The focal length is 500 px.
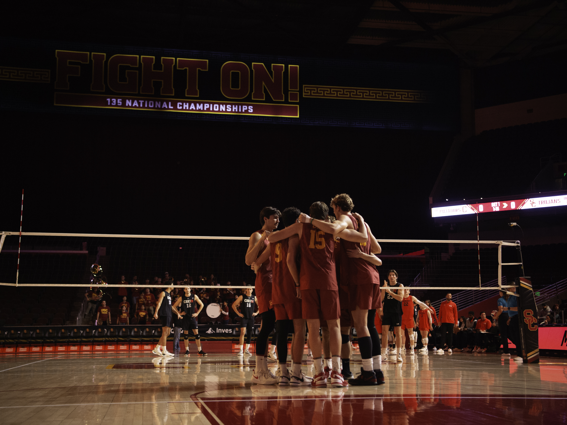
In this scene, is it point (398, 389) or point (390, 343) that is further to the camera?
point (390, 343)

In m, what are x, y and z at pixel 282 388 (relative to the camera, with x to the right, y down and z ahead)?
(-0.01, 1.71, 4.91)

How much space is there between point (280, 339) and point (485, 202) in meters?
18.4

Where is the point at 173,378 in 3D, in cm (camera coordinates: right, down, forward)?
(-134, 203, 618)

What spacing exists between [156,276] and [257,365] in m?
15.6

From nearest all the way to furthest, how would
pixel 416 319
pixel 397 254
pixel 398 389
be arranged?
pixel 398 389 → pixel 416 319 → pixel 397 254

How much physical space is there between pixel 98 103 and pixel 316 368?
1581cm

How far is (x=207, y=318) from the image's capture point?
17554 mm

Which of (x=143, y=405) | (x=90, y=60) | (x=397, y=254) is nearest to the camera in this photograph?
(x=143, y=405)

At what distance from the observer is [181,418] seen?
3.48 metres

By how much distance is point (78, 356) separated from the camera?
1229cm

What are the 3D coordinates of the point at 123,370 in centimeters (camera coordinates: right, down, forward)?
(-244, 241, 774)

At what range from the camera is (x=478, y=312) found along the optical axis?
20.3m

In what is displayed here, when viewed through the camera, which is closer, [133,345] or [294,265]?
[294,265]

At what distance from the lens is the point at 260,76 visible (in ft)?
63.0

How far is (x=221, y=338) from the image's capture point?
16.1 metres

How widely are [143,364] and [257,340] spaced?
14.9ft

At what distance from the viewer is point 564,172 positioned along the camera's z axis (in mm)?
20763

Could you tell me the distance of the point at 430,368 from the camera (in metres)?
7.46

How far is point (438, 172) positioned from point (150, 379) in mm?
18988

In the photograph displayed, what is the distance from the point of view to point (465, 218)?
71.1 ft

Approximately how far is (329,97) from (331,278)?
15.5m

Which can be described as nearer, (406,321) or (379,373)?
(379,373)
